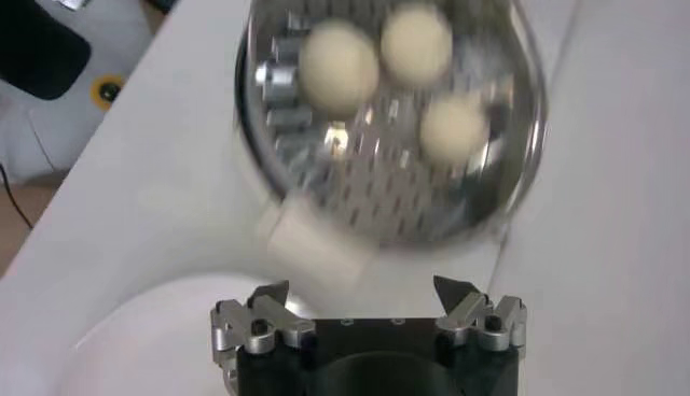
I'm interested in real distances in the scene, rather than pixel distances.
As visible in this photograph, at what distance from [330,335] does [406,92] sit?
0.29 meters

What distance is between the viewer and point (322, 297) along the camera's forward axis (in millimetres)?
471

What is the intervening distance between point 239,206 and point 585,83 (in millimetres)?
621

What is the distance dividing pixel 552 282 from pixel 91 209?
0.58m

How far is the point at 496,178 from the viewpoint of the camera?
342 mm

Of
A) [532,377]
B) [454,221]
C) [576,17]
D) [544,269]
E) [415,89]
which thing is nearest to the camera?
[454,221]

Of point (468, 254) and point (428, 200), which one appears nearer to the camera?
point (428, 200)

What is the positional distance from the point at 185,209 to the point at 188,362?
174mm

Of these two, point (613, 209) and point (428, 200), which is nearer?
point (428, 200)

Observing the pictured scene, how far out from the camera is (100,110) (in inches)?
32.45

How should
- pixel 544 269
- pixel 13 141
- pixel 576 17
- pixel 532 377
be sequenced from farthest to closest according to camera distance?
pixel 13 141
pixel 576 17
pixel 544 269
pixel 532 377

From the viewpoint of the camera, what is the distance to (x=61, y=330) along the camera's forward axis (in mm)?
367

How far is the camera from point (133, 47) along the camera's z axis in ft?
2.80

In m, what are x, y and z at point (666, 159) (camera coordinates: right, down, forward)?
(0.403, -0.054, 0.450)

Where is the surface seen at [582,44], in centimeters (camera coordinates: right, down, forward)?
(44.3, -29.9, 67.1)

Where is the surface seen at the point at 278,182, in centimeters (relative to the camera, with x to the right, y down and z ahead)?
(-6.0, -1.7, 30.4)

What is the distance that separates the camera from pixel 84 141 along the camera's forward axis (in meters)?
0.82

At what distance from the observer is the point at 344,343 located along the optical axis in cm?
14.9

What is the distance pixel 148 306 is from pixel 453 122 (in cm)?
37.7

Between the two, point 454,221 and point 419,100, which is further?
point 419,100

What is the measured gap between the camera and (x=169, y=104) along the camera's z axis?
1.376 feet

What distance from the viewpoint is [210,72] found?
0.44 meters

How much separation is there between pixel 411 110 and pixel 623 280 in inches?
12.72
